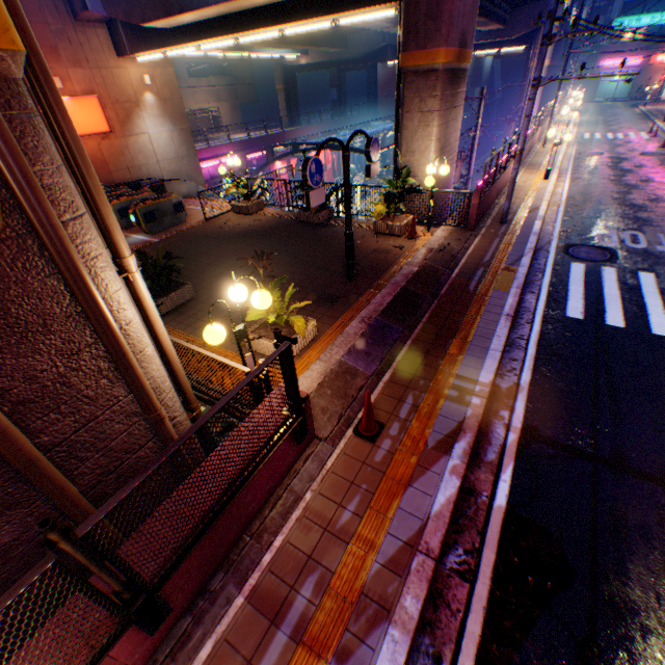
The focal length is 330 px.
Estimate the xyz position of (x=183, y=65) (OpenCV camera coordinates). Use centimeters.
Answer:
(-1969, -3519, 4391)

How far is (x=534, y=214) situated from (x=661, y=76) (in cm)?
6193

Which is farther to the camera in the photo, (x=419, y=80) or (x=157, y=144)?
(x=157, y=144)

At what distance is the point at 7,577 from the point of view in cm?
334

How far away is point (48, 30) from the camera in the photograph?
1473 cm

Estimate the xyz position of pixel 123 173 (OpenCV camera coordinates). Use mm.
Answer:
(-11797, -8987, 18734)

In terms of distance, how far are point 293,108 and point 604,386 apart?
175ft

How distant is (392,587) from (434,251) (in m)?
8.63

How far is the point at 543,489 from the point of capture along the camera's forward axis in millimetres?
4539

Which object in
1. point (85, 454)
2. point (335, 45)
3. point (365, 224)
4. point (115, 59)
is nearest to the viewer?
point (85, 454)

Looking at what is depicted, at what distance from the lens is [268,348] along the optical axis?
6.36m

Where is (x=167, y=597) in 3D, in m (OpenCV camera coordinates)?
(-1.60, 2.57, 3.22)

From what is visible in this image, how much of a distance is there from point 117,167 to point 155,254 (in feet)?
36.2

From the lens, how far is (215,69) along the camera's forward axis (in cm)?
4862

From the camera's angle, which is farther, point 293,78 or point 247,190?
point 293,78

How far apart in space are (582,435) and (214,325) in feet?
18.8

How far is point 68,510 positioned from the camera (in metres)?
3.39

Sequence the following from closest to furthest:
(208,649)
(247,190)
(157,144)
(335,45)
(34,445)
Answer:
(34,445) < (208,649) < (247,190) < (157,144) < (335,45)

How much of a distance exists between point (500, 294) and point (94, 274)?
26.9 feet

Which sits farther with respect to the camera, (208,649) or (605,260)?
(605,260)

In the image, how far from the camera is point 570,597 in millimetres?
3594

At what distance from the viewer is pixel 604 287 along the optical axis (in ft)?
28.2

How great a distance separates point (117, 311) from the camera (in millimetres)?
3607
